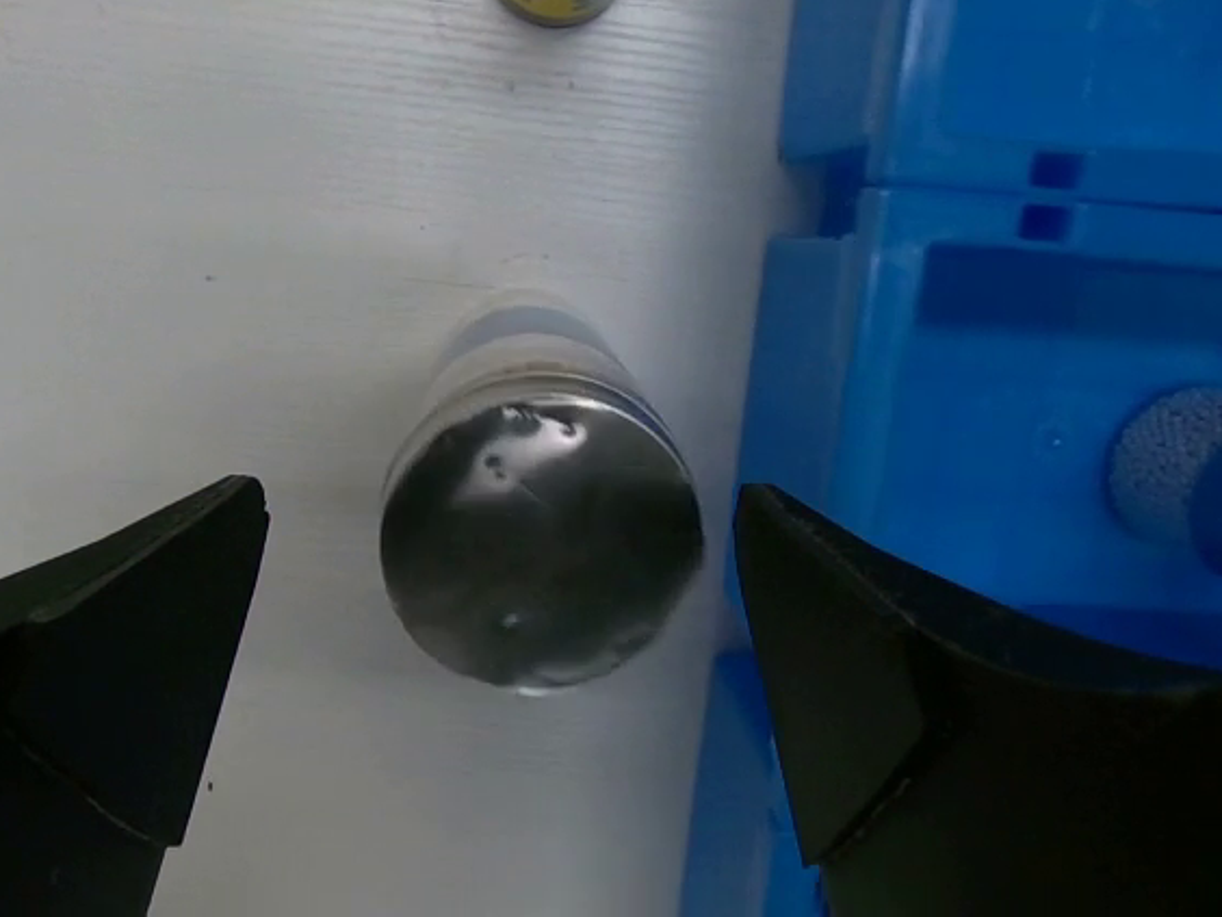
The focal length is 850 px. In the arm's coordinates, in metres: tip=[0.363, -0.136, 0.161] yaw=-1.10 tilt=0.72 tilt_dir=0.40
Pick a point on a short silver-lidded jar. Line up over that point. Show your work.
Short silver-lidded jar: at (544, 543)
Where the gripper would land: (494, 500)
Offset right in the image: about 0.008 m
Offset up in the image: about -0.005 m
Image right, in the arm's axes = (cos(yaw), sin(yaw)) = (cos(-1.10), sin(-1.10)) = (0.454, -0.891)
Image up, in the arm's axes = (-sin(yaw), cos(yaw)) = (0.891, 0.454)
Move = offset right * image right + offset up * image up = 0.008 * (0.454, -0.891) + (-0.005) * (0.891, 0.454) = (-0.001, -0.009) m
Goal = tip + move = (0.363, -0.136) + (-0.001, -0.009) = (0.362, -0.145) m
Distance to move = sqrt((-0.001)^2 + (-0.009)^2) = 0.009 m
Lined up already (within 0.02 m)? 0.009 < 0.02, so yes
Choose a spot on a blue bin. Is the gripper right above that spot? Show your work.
Blue bin: at (1006, 33)
Where the gripper would land: (494, 500)
Offset right in the image: about 0.166 m
Offset up in the image: about 0.115 m
Image right, in the arm's axes = (cos(yaw), sin(yaw)) = (cos(-1.10), sin(-1.10)) = (0.454, -0.891)
Image up, in the arm's axes = (-sin(yaw), cos(yaw)) = (0.891, 0.454)
Move = offset right * image right + offset up * image up = 0.166 * (0.454, -0.891) + 0.115 * (0.891, 0.454) = (0.178, -0.096) m
Goal = tip + move = (0.363, -0.136) + (0.178, -0.096) = (0.541, -0.232) m
Distance to move = sqrt(0.178^2 + (-0.096)^2) = 0.202 m
Lined up (within 0.02 m)? 0.202 >= 0.02, so no
